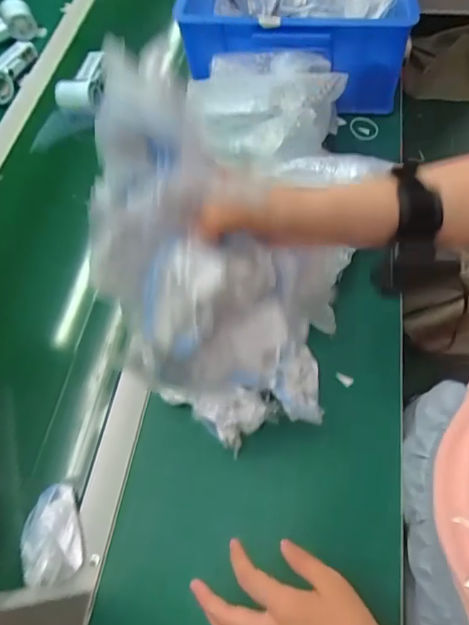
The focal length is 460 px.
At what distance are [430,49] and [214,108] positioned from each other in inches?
63.33

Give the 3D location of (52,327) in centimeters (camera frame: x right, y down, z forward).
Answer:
(-38.9, 2.9, 103.4)

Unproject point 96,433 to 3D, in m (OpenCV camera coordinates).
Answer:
(-0.158, 0.139, 0.559)

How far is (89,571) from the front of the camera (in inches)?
19.53

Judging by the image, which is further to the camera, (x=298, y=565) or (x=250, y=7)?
(x=250, y=7)

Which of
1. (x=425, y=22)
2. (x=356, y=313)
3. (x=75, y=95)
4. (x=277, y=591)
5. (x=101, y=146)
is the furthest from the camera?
(x=425, y=22)

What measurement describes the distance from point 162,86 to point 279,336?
190 mm

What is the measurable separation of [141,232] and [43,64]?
3.265 feet

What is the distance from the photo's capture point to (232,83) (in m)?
0.62

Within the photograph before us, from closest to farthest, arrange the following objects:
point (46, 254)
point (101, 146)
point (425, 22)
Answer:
point (101, 146), point (46, 254), point (425, 22)

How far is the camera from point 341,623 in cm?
34.9

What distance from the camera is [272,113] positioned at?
596 millimetres

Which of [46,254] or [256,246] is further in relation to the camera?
[46,254]

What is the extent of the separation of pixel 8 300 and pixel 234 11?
716 millimetres

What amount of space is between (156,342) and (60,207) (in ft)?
2.36

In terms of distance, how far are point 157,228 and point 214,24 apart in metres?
0.48

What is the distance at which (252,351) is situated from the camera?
35.0cm

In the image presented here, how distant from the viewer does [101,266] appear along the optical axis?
0.30 meters

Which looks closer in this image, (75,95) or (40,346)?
(75,95)

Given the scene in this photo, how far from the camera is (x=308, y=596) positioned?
1.179ft

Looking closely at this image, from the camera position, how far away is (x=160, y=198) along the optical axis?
0.945 feet

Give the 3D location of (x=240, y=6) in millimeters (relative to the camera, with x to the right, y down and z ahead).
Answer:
(11, -543, 789)

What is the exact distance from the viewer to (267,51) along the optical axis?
64.7cm
